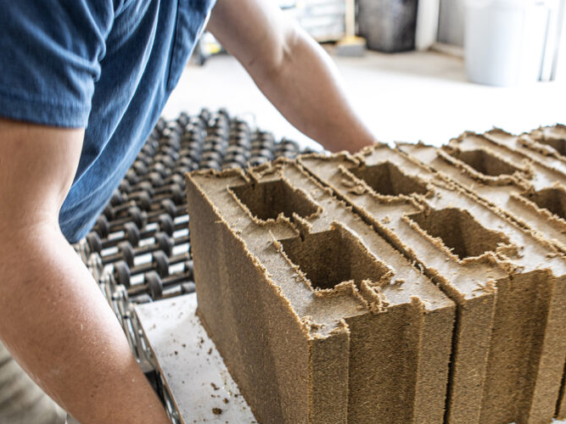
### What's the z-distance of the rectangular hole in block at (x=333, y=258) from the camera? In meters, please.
roughly 0.947 metres

